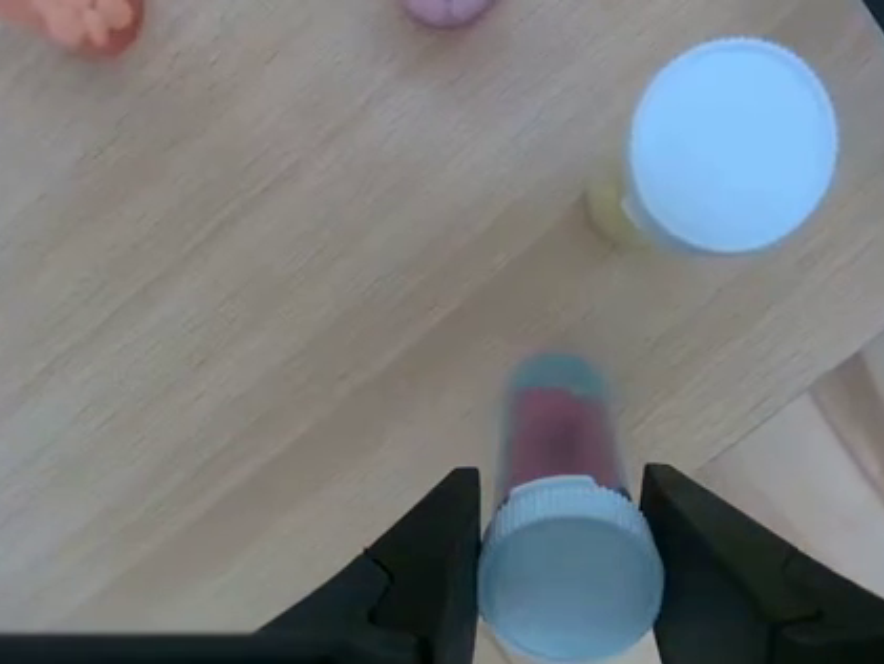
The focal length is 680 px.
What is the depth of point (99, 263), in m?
0.150
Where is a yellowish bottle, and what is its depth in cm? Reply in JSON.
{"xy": [723, 154], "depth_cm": 8.4}
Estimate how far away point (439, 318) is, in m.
0.151
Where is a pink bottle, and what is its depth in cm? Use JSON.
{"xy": [557, 524], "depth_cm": 8.8}
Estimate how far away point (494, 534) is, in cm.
9.1
